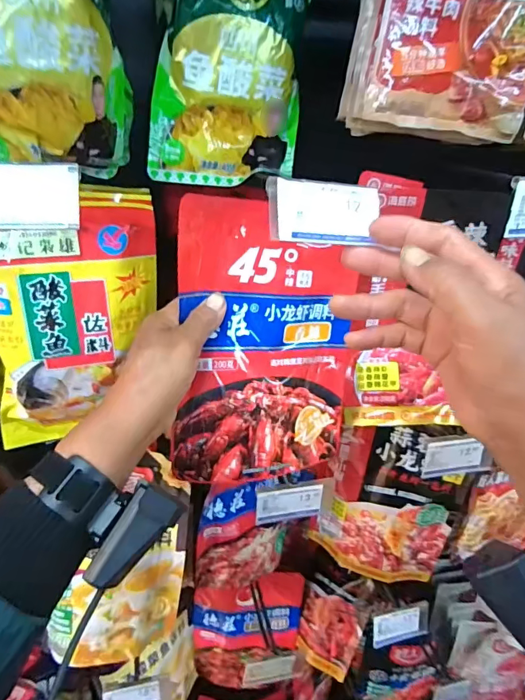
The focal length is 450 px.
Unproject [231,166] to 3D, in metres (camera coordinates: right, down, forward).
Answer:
(-0.033, -0.192, 0.465)

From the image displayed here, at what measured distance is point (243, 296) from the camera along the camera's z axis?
16.13 inches

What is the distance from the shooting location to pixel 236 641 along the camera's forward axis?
2.528ft

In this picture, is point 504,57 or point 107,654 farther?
point 107,654

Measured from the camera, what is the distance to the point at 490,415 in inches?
9.74

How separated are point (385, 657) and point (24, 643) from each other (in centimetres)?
76.4

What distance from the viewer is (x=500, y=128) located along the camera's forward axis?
1.187 ft

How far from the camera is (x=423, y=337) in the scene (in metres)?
0.30

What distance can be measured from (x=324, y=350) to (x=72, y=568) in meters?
0.28

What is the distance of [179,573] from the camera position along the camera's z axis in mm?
569

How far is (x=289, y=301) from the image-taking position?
42.2cm

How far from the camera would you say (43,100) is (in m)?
0.34

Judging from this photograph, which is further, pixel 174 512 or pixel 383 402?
pixel 383 402

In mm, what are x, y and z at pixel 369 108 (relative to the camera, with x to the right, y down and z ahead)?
(90, -202, 371)

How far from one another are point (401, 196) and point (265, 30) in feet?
0.65

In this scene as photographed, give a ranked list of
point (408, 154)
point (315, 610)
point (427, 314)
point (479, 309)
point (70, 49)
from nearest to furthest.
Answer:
point (479, 309) < point (427, 314) < point (70, 49) < point (408, 154) < point (315, 610)

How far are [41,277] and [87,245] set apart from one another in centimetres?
4.6

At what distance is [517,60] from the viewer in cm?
34.1

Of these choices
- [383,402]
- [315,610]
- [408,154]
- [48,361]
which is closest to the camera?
[48,361]

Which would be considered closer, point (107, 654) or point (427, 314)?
point (427, 314)

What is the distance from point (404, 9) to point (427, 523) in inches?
21.83

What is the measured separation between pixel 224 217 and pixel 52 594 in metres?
0.31

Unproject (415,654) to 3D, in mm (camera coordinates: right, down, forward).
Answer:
(277, 553, 834)
